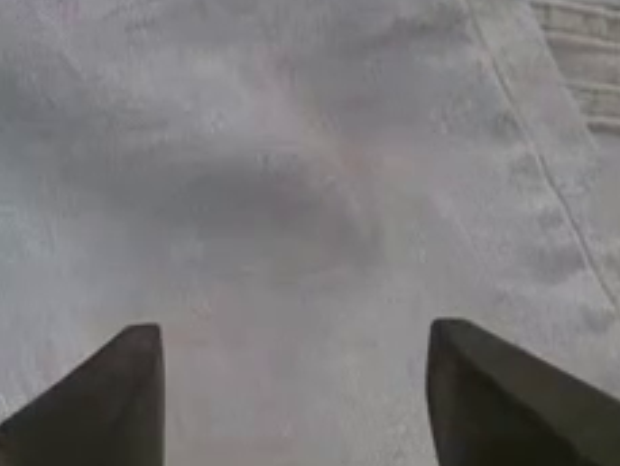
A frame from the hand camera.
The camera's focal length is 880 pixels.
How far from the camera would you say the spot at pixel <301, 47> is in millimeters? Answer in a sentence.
I'd say 246 mm.
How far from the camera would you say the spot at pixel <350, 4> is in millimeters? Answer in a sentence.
I'd say 248 mm.
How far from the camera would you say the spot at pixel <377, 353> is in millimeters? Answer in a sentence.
I'd say 231 mm.
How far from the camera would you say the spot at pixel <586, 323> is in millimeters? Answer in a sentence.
I'd say 232 mm.
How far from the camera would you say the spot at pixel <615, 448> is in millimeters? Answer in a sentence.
I'd say 75 mm.
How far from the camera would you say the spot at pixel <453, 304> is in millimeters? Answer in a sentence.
I'd say 236 mm.
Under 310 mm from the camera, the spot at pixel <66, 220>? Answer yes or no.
yes
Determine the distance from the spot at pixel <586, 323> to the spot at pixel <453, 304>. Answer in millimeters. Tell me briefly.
~33 mm
